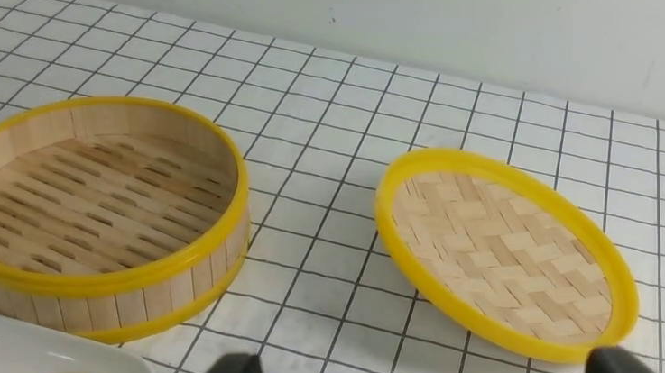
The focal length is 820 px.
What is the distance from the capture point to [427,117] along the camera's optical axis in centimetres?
84.1

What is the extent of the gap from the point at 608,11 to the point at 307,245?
38.9 centimetres

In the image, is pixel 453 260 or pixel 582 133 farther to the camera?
pixel 582 133

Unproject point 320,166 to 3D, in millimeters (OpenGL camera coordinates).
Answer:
(-11, 19, -772)

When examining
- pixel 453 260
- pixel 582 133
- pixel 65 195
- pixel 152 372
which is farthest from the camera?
pixel 582 133

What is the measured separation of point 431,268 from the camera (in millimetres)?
605

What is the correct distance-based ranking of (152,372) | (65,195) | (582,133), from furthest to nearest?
(582,133), (65,195), (152,372)

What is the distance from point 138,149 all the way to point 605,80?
0.480 m

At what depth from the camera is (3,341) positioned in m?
0.585

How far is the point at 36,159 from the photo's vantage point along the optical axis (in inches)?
28.04

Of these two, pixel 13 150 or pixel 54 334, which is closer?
pixel 54 334

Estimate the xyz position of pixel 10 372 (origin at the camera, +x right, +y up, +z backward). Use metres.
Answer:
(-0.217, -0.126, -0.570)

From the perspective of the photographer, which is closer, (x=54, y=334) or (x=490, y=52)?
(x=54, y=334)

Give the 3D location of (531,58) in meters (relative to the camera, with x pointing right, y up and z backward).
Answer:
(0.211, 0.137, -0.862)

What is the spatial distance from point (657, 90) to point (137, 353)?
58.0 centimetres

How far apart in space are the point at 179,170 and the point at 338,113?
195 mm

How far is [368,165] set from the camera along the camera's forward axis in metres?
0.775

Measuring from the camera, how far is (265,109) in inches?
33.07

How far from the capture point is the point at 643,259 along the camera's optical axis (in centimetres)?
69.0

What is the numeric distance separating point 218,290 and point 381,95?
0.327 metres

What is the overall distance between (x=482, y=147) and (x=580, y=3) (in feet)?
0.575

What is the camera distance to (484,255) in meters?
0.650

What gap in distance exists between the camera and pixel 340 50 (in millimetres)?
934
